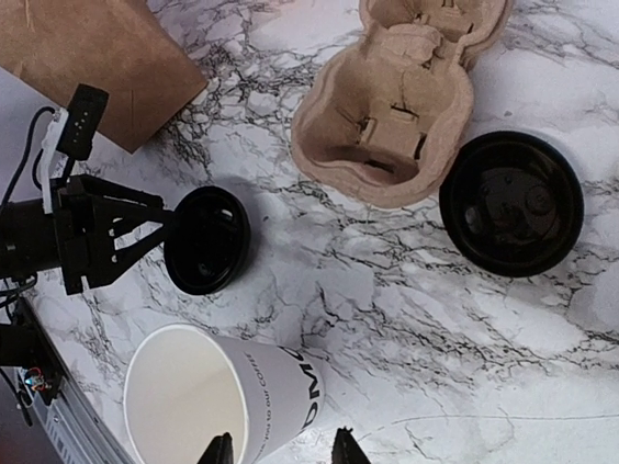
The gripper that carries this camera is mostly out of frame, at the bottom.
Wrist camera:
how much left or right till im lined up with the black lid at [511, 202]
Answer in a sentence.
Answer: The left-right offset of the black lid at [511, 202] with respect to the end effector is 0.146 m right.
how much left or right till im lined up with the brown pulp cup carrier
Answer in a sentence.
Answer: The left-right offset of the brown pulp cup carrier with respect to the end effector is 0.072 m right.
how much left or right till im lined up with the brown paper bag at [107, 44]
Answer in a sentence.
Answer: The left-right offset of the brown paper bag with respect to the end effector is 0.155 m left.
